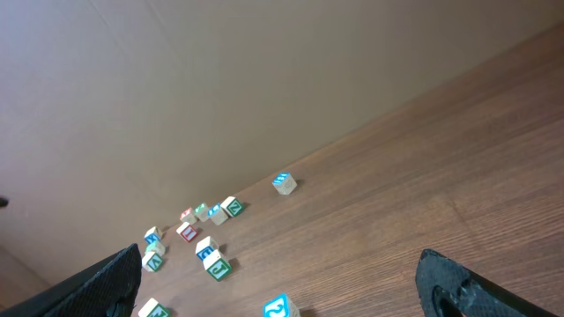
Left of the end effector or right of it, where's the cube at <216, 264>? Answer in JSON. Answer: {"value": "left"}
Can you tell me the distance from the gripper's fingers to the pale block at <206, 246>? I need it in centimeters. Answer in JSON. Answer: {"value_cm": 43}
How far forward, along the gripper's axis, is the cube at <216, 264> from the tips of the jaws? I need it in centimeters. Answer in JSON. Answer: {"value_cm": 26}
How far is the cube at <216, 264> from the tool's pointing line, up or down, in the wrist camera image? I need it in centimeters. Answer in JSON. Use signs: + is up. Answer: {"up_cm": -26}
